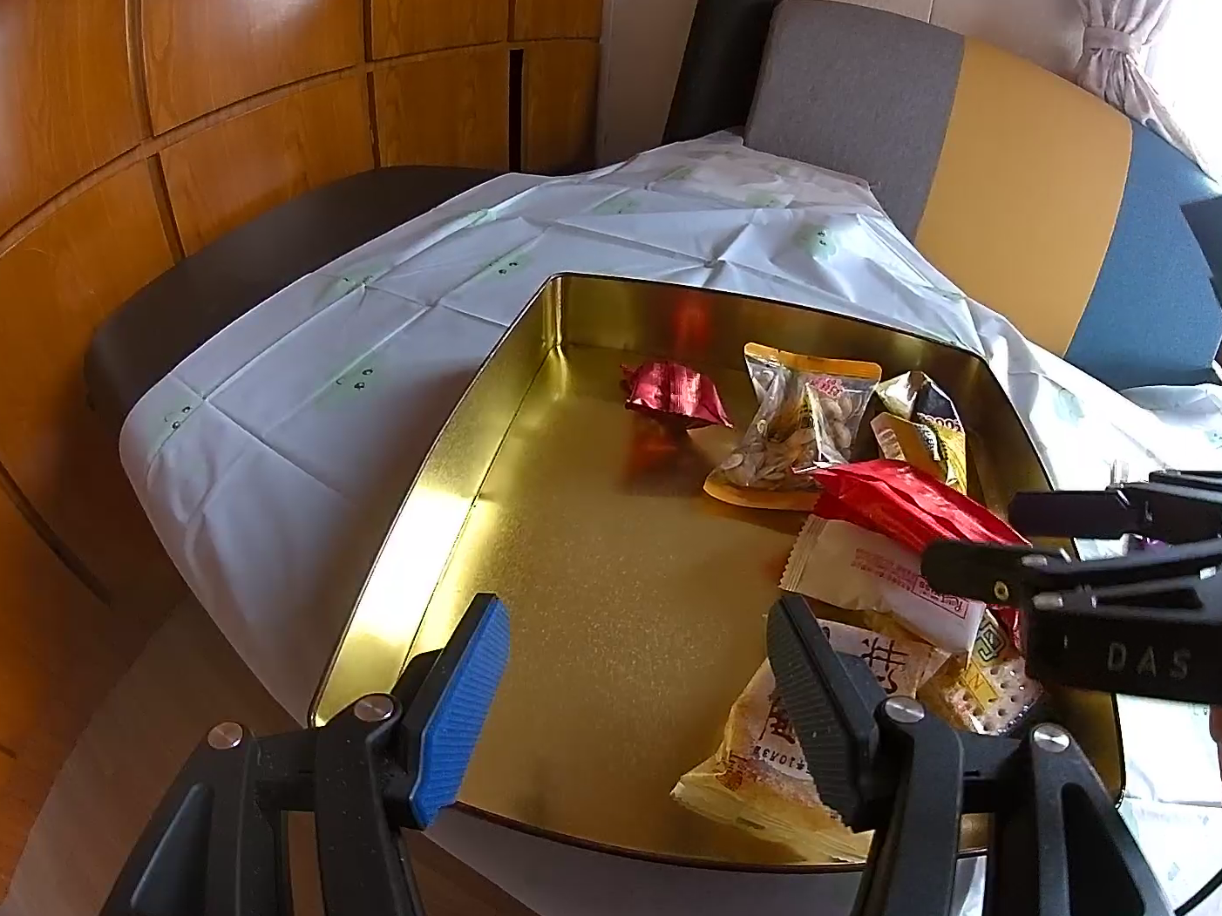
Suppose you tipped the photo onto its side so its top edge faced right. Which of the pale yellow pack or the long red packet near (901, 501) would sit nearer the left edge?
Answer:
The pale yellow pack
Would someone who claims the long red packet near (901, 501) lies right of the image centre be mistaken?
Answer:
No
